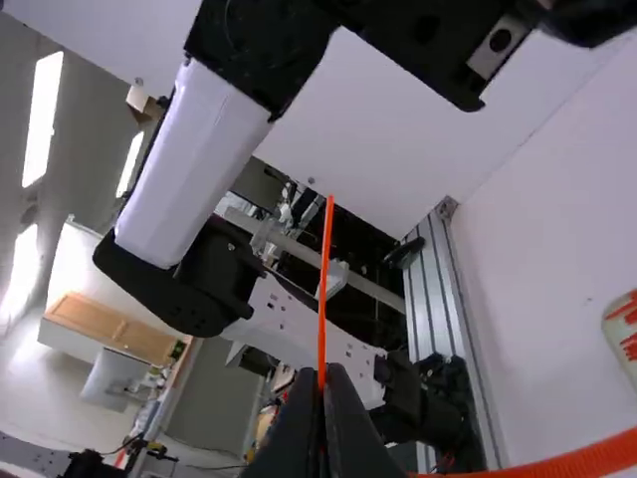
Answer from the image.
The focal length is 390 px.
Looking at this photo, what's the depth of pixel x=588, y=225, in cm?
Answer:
Approximately 52.4 centimetres.
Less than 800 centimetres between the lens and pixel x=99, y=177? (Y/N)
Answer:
Y.
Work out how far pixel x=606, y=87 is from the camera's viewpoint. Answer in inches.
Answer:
Approximately 24.3 inches.
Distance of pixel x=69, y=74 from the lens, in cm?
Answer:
Approximately 296.5 centimetres.
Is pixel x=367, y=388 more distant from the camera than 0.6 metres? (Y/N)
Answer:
N.
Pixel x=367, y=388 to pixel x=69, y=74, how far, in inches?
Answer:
Approximately 139.3 inches.
